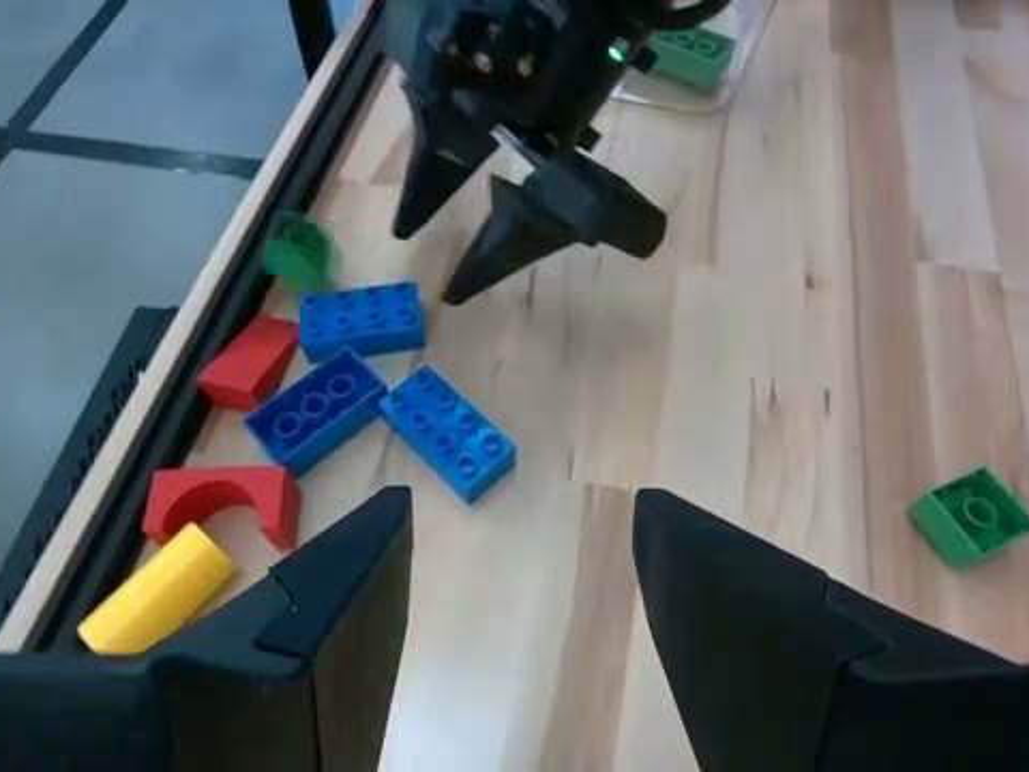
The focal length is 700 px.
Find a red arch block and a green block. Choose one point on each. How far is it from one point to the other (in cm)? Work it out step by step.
Red arch block: pixel (189, 492), depth ≈ 30.7 cm
Green block: pixel (972, 517), depth ≈ 30.2 cm
Difference across the image ≈ 34.6 cm
Depth difference = 30.7 − 30.2 = 0.5 cm
Distance = √(difference across the image² + depth difference²) = √(34.6² + 0.5²) = 34.6 cm
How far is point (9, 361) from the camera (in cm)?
142.5
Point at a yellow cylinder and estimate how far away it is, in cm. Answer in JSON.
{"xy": [166, 590], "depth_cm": 28.7}
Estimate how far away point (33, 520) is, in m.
0.633
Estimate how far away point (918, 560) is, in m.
0.304
